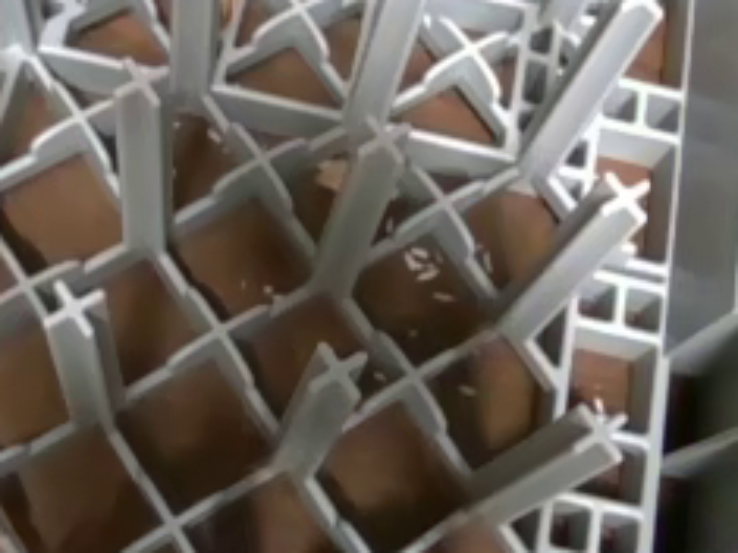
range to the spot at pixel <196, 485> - 27.1 centimetres
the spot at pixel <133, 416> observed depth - 27.5 centimetres
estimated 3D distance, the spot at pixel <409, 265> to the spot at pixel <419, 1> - 8.2 centimetres
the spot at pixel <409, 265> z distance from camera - 30.7 centimetres
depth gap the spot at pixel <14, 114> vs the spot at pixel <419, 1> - 4.4 centimetres
